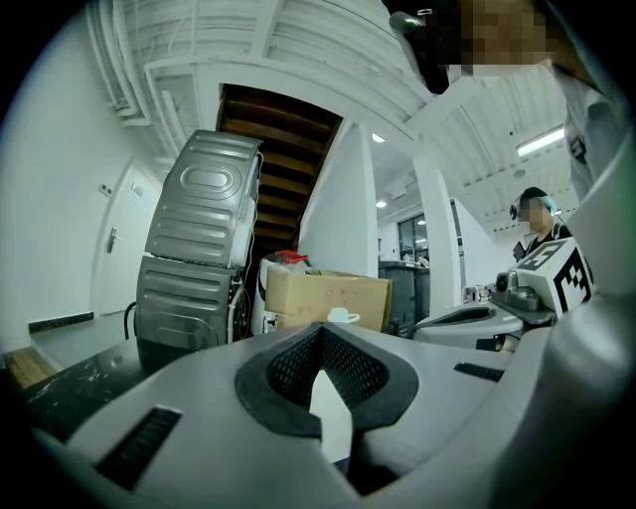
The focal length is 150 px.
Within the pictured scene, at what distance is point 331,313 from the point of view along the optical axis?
0.514m

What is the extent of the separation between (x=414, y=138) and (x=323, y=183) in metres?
1.289

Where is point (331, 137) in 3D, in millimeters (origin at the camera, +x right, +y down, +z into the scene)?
(147, -1276, 1471)

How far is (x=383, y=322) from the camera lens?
722 millimetres

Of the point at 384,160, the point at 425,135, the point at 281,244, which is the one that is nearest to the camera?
the point at 425,135

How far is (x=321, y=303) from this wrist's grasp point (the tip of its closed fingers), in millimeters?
480

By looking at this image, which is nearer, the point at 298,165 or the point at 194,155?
the point at 194,155

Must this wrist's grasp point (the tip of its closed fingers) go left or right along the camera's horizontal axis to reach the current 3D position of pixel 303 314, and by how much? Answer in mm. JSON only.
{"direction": "left", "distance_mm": 64}

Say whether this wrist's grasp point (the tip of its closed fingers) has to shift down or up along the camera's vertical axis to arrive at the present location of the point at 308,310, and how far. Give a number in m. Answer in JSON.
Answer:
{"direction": "down", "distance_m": 0.178}

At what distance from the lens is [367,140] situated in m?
1.252

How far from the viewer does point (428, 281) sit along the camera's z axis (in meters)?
1.559

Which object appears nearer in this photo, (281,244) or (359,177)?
(359,177)

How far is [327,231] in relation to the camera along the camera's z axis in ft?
5.362

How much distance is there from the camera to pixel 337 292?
593mm

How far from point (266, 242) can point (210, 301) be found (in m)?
2.045

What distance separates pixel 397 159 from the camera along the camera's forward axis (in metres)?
3.947

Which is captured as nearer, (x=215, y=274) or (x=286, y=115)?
(x=215, y=274)

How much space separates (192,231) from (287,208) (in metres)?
1.543

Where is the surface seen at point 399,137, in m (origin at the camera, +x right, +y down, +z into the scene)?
(0.903, -1.244, 1.311)

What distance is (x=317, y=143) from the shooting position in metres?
1.565

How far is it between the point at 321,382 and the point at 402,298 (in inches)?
43.77

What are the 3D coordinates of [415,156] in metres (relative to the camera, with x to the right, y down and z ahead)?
(1.229, -1.177, 1.516)

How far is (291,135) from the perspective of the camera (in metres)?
1.438

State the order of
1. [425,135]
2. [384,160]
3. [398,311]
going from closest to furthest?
[398,311], [425,135], [384,160]

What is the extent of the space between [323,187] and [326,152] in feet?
1.558

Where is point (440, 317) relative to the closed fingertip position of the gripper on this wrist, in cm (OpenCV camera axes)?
(13.2, 2.5, 2.5)

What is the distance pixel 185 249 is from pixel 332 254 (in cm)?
117.0
